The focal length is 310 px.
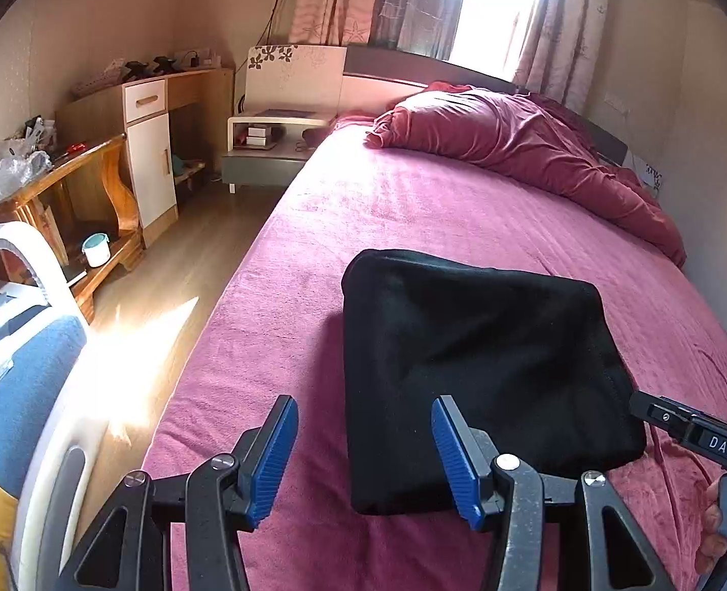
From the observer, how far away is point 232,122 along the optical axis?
134.5 centimetres

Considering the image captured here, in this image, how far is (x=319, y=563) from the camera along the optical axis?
0.153 m

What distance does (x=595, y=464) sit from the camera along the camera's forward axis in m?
0.161

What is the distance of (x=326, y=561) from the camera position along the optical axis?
0.155 meters

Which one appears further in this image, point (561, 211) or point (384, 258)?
point (561, 211)

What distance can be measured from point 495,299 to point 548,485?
209 mm

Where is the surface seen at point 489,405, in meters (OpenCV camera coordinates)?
(0.088, 0.076, 0.195)

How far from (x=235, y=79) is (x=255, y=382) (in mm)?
1970

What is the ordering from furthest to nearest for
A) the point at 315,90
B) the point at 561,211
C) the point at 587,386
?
the point at 315,90 > the point at 561,211 > the point at 587,386

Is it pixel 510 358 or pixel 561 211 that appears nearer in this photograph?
pixel 510 358

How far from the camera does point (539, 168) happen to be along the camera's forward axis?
3.027 ft

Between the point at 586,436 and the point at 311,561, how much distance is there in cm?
22.5

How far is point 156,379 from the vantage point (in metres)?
0.706

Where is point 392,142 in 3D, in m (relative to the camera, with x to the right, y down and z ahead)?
(0.096, -0.504, 0.933)

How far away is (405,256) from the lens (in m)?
0.294

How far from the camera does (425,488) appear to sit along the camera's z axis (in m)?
0.142

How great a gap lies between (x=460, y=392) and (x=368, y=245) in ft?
0.968

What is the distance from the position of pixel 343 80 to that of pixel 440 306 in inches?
64.11

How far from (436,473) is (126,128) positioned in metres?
1.325

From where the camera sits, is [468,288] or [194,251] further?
[194,251]

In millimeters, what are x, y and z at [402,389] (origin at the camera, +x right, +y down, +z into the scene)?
(25, 61, 196)

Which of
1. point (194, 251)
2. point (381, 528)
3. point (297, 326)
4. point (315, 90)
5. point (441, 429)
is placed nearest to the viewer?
point (441, 429)

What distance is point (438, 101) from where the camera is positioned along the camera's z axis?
3.092ft
